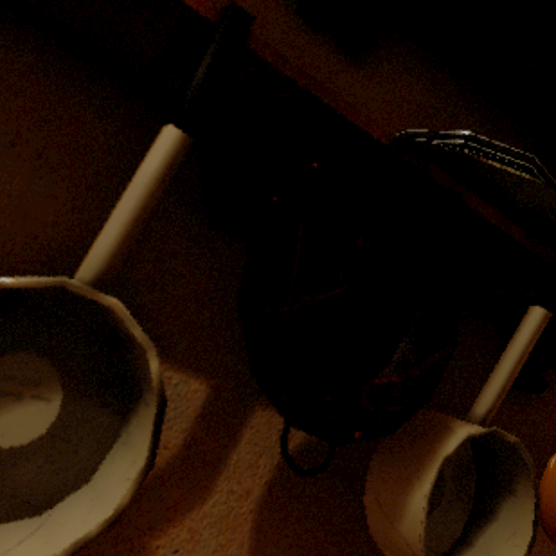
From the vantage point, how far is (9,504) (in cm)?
62

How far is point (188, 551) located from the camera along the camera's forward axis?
92 cm

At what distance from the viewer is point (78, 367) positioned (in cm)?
64

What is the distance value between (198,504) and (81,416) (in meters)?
0.34

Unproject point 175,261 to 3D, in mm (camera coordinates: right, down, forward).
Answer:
(-160, -30, 866)

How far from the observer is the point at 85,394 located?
652mm

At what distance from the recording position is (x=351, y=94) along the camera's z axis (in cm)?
103

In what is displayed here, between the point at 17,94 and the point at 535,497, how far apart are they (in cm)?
91

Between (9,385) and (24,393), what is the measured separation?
0.06 ft

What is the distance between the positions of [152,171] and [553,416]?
118 centimetres

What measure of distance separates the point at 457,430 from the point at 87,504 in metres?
0.50

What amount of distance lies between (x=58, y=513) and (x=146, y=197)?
0.35m

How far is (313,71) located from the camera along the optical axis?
0.98 m

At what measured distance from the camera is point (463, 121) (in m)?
1.20

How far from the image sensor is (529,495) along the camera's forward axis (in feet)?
3.04

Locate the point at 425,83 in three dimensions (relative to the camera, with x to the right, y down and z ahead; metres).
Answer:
(0.28, -0.39, 1.13)

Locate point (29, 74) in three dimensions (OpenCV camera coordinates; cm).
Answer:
(-34, -28, 72)

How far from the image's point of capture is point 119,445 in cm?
67
